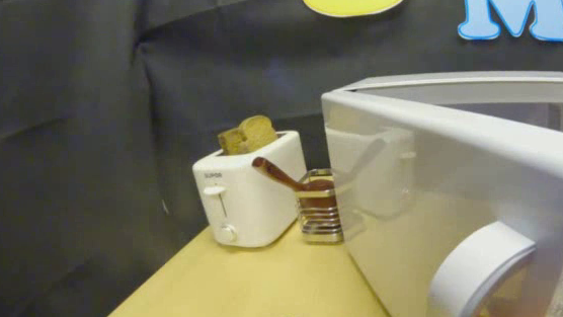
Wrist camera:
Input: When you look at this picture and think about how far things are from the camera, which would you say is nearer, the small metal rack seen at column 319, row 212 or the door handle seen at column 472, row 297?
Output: door handle
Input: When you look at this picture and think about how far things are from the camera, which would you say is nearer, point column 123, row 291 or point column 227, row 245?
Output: point column 227, row 245
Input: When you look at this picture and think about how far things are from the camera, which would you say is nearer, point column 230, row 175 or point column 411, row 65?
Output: point column 230, row 175
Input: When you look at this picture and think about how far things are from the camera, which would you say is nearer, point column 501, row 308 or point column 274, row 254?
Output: point column 501, row 308
